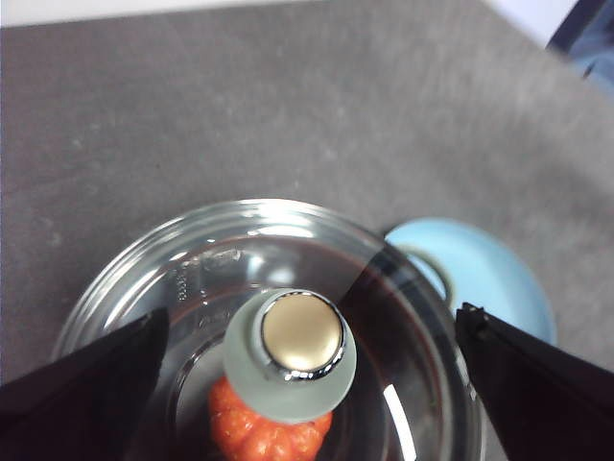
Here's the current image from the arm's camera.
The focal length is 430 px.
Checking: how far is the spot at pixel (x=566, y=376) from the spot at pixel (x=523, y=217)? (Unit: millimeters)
Roughly 528 mm
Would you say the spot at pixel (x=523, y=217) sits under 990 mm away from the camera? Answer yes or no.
Yes
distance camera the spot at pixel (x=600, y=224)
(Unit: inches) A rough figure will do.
Roughly 23 in
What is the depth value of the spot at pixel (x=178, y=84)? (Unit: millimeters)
Roughly 564 mm
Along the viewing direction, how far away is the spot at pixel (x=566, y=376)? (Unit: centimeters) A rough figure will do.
Roughly 9 cm
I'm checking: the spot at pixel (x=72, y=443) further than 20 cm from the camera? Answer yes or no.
No
